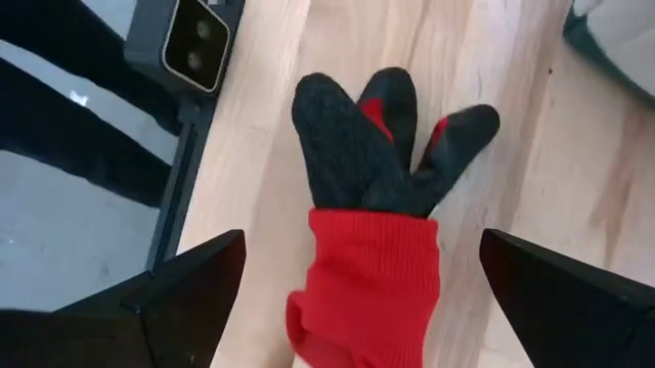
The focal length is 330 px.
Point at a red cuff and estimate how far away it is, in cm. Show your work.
Pixel: (360, 312)
Endpoints: (306, 288), (438, 292)
Size in the image = √((438 - 306)² + (292 - 288)²) = 132 px
Actual size ≈ 5.5 cm
Distance = focal length · actual size / size in the image = 330 · 5.5 / 132 = 13.8 cm
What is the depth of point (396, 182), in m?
0.14
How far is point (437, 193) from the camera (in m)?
0.14
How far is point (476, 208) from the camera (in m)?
0.18
